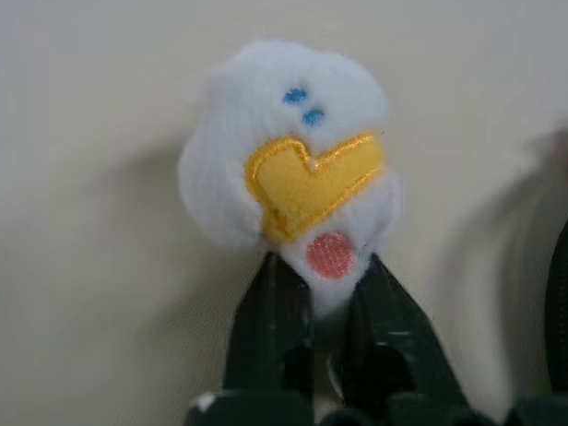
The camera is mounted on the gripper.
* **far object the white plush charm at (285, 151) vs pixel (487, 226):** pixel (487, 226)
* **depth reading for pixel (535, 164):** 12.2 centimeters
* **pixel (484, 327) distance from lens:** 9.6 centimeters
